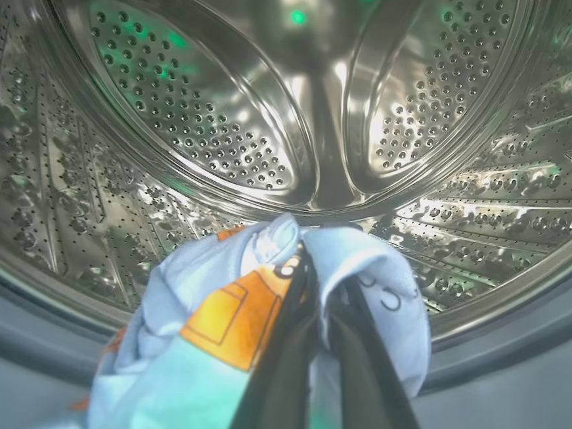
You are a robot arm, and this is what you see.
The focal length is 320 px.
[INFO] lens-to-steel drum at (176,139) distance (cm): 42.4
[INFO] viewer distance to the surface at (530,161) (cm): 29.8
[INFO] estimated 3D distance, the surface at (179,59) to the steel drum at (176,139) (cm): 9.3
